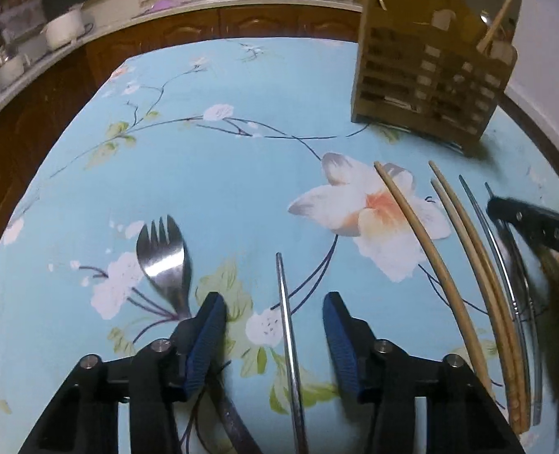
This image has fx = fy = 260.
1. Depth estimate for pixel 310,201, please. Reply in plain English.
The distance between the lens and pixel 310,201 is 162 mm.
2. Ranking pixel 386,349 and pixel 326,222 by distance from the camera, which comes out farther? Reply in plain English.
Of pixel 386,349 and pixel 326,222, the more remote from the camera is pixel 326,222.
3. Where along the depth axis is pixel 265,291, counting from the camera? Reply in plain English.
Seen from the camera, pixel 265,291 lies at a depth of 128 mm.
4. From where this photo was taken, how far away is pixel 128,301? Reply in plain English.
Seen from the camera, pixel 128,301 lies at a depth of 119 mm.
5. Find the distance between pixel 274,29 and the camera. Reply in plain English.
From the viewpoint of this photo, pixel 274,29 is 915 mm away.
